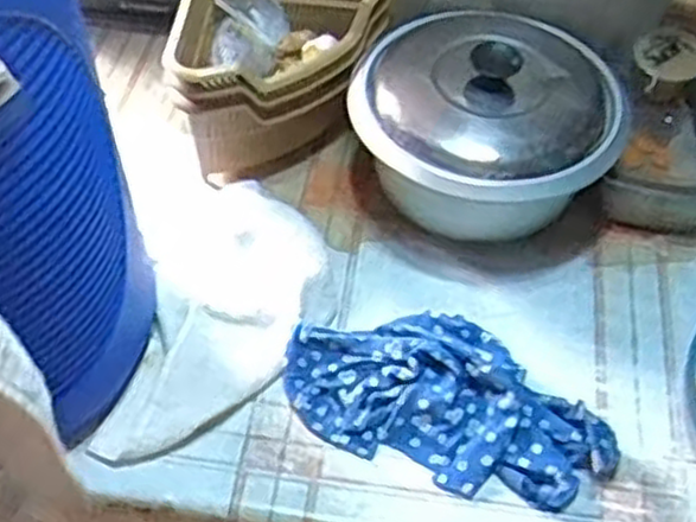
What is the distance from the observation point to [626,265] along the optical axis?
88.5 cm

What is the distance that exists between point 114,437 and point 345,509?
204 millimetres

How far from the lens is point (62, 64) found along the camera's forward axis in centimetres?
54.7

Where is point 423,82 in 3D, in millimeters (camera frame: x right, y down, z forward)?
(72, -170, 842)

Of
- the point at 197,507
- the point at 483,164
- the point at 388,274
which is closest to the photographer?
the point at 197,507

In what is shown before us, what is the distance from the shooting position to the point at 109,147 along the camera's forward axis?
647 millimetres

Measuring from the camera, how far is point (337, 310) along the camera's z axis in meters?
0.821

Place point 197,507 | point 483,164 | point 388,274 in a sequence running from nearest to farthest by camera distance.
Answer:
point 197,507 → point 483,164 → point 388,274

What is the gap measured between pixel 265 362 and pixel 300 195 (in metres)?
0.228

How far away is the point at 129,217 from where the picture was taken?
71.1 centimetres

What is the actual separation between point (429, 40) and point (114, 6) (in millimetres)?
428

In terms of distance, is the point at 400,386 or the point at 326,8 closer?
the point at 400,386

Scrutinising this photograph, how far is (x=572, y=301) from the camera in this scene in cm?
85.5

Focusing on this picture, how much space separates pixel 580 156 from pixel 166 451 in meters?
0.453

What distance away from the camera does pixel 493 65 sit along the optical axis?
82.9 centimetres

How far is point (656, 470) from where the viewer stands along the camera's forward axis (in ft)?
2.442

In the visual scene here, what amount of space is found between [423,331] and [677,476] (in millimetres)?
240

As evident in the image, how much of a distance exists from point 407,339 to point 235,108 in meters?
0.276

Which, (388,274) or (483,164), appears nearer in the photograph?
(483,164)

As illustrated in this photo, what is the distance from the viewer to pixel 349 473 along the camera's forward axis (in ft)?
2.421

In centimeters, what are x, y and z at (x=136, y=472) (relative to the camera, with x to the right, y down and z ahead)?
(-17.5, 17.6, 72.3)

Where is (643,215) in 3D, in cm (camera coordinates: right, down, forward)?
(29.3, -4.5, 88.6)

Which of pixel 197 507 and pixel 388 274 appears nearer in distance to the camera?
pixel 197 507
